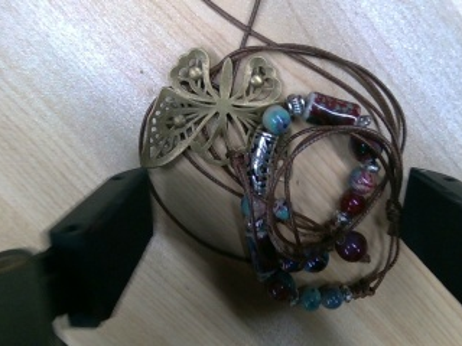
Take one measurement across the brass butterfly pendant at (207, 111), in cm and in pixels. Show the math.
Real size ≈ 3.2 cm
Edges: (153, 105), (261, 118)
Apparent size = √((261 − 153)² + (118 − 105)²) = 109 px
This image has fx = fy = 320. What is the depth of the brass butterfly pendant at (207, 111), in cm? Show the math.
Depth = focal length × real size ÷ apparent size = 320 × 3.2 ÷ 109 = 9.4 cm
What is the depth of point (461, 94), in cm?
9.4
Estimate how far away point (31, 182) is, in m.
0.104
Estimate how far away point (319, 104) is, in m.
0.089
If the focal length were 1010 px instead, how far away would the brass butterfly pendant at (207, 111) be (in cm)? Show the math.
Depth = focal length × real size ÷ apparent size = 1010 × 3.2 ÷ 109 = 29.7 cm
